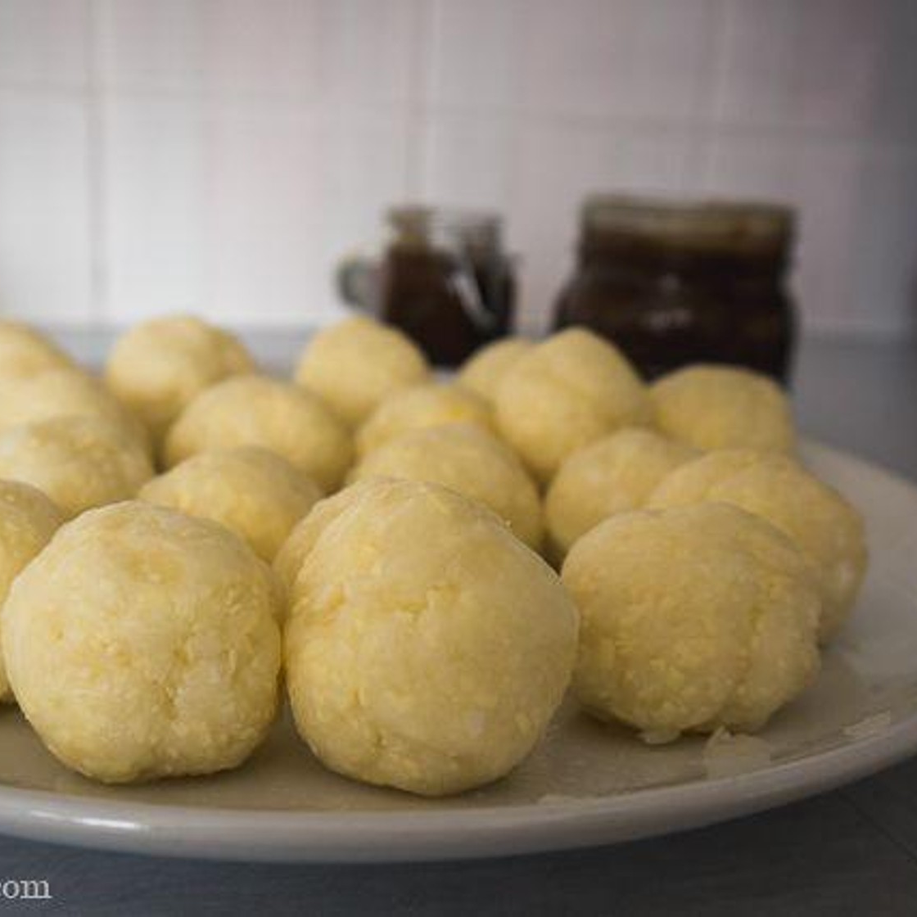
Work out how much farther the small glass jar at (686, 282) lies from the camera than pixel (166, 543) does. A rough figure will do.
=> Around 18 cm, I think.
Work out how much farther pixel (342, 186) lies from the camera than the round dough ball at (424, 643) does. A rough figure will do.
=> Around 33 cm, I think.
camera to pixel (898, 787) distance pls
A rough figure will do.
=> Its depth is about 32 cm.
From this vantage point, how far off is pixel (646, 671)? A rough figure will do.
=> Looks like 30 cm.
